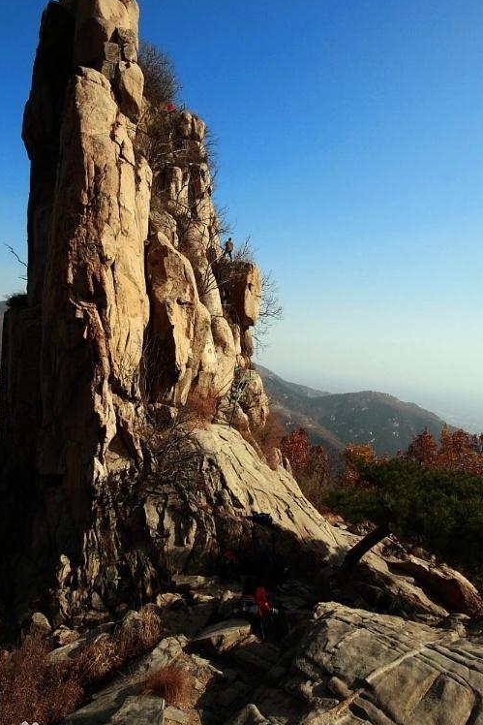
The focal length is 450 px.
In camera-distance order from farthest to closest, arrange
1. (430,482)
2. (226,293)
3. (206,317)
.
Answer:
1. (226,293)
2. (206,317)
3. (430,482)

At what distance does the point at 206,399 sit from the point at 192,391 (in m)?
0.66

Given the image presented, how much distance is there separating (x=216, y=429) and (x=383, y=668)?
9.66m

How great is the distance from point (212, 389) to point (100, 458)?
222 inches

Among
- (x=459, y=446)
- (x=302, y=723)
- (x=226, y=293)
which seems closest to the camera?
(x=302, y=723)

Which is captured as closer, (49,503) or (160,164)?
(49,503)

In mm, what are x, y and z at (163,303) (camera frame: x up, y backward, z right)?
(1885, -14430, -2536)

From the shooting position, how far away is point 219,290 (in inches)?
816

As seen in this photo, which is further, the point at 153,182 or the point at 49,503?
the point at 153,182

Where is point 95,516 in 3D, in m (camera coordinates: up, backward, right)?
(-3.96, -11.53, -3.78)

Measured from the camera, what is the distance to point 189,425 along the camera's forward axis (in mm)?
14157

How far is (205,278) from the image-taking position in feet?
60.4

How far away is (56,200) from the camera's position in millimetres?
12886

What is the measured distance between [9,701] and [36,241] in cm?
1449

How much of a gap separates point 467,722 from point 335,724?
1.65 metres

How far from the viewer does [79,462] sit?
12307mm

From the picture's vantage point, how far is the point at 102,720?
5935mm

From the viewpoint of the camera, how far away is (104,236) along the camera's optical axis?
12.3 meters

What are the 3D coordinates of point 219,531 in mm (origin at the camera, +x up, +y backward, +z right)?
(-4401, -11637, -586)

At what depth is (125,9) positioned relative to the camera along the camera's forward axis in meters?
16.6

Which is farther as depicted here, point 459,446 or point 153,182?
point 459,446

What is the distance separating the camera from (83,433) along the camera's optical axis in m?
12.3

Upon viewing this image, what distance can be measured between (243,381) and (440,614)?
10.9m
